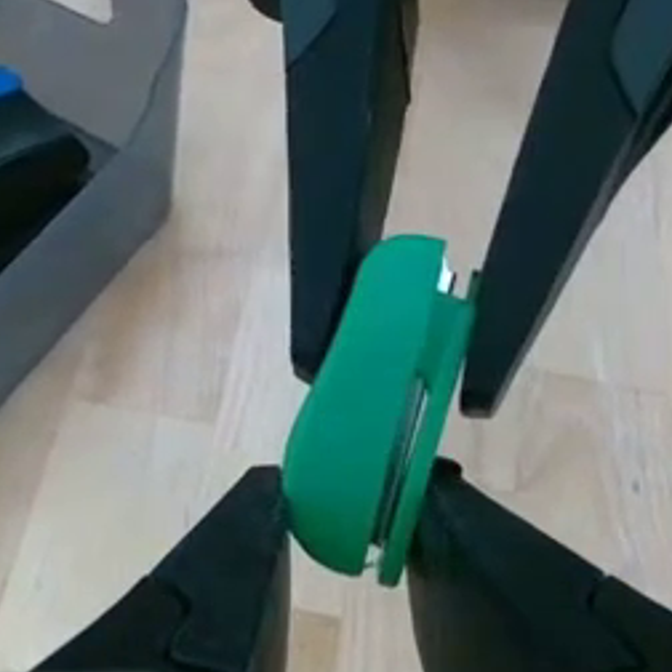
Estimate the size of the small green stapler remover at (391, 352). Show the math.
Actual span ≈ 3.7 cm
Endpoints: (327, 566), (426, 237)
Span in pixels = √((426 - 327)² + (566 - 237)²) = 344 px
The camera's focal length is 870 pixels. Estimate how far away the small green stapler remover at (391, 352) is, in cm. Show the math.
Depth = focal length × actual span / span in pixels = 870 × 3.7 / 344 = 9.4 cm
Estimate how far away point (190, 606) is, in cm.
6.8
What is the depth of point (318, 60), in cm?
10.2
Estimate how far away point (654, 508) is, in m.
0.255
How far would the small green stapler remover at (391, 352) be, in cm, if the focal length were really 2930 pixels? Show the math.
Depth = focal length × actual span / span in pixels = 2930 × 3.7 / 344 = 31.5 cm
